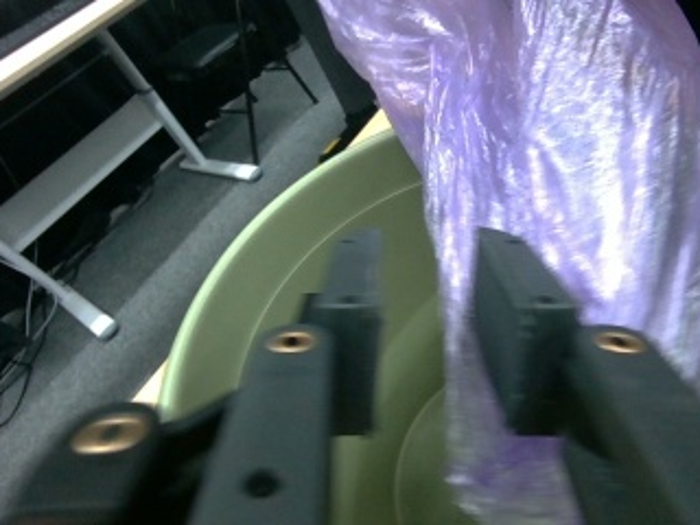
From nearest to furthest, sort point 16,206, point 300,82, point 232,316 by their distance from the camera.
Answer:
point 232,316
point 16,206
point 300,82

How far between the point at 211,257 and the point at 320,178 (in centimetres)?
153.9

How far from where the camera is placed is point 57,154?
1.85m

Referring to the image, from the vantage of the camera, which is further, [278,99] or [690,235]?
[278,99]

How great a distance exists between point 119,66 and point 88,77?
154mm

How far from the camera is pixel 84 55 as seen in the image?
183.2 cm

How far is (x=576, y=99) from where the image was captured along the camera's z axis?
117mm

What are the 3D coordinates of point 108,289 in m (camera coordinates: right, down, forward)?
(-0.871, 0.099, 1.794)

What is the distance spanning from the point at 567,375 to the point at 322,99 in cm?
221.3

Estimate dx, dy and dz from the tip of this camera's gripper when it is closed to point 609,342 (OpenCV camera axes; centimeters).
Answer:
(2.2, 0.5, -4.0)

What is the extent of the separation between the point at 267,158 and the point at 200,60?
1.419 ft

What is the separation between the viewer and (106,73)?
191.8 centimetres

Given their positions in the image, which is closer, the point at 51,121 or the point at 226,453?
the point at 226,453

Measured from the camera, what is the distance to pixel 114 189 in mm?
2073

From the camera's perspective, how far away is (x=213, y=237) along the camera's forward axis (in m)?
1.77

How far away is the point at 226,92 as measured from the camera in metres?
2.28

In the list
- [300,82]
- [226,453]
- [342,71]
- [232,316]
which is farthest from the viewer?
[300,82]

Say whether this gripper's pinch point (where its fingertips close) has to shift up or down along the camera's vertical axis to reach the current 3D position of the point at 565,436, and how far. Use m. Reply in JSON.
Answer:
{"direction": "down", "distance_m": 0.021}

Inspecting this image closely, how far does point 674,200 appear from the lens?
0.10m

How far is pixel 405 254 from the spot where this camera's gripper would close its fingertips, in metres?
0.13

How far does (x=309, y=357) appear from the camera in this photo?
0.07 m

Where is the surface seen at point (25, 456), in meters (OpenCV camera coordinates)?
(-0.912, 0.547, 1.411)

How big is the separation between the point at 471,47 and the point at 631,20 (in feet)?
0.14

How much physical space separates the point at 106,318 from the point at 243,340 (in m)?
1.61

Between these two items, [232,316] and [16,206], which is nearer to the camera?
[232,316]

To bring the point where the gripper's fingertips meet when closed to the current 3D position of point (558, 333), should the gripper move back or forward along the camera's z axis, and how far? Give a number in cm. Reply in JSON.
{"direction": "back", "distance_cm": 3.6}

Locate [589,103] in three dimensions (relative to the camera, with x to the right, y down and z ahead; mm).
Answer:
(61, -40, 115)
